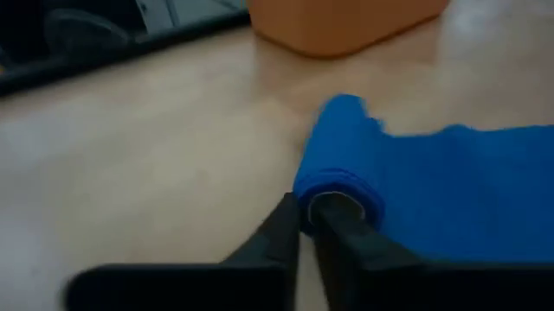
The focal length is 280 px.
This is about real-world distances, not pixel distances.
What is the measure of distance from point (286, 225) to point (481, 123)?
0.216 metres

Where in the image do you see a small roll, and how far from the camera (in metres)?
(337, 148), 0.117 metres

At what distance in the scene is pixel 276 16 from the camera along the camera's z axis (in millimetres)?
278

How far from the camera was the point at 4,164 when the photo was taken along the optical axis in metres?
0.198

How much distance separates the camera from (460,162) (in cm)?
17.1

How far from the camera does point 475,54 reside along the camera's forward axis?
30.4 centimetres

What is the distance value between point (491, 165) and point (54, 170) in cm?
28.5

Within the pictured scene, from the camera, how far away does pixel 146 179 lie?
18.4cm

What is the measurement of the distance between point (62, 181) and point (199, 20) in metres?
0.262

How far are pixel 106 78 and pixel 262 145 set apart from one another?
0.203m

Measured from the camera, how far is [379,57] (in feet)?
1.004

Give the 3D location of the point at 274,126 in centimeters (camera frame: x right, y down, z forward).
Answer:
(-0.3, -2.5, 22.2)

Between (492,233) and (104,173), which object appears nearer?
(492,233)

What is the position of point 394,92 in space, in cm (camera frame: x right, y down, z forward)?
(10.5, -6.0, 25.5)

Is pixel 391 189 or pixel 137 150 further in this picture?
pixel 137 150

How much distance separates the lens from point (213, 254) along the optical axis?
0.472 ft

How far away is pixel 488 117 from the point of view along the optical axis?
0.223 meters

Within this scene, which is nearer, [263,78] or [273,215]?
[273,215]
